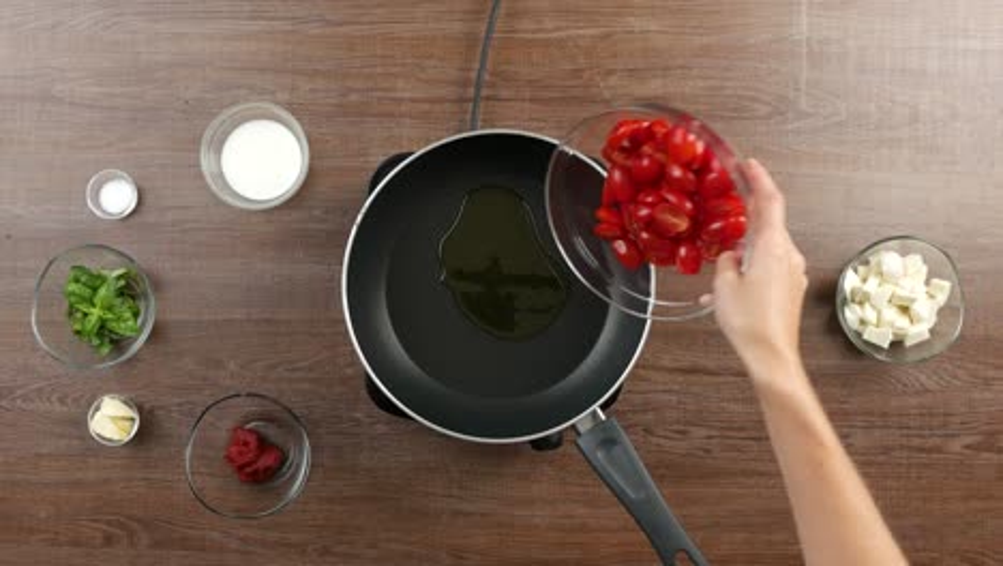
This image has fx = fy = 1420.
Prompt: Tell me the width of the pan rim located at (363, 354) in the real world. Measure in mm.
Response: Looks like 245 mm.

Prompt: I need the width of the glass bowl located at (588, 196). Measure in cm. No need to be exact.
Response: Around 17 cm across.

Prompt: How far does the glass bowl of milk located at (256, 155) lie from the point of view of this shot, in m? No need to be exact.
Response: 1.25 m, roughly.

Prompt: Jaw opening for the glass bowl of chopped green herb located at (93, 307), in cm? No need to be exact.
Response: roughly 11 cm

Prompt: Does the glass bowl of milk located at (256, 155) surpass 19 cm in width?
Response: no

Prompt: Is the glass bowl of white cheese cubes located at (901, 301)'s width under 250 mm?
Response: yes

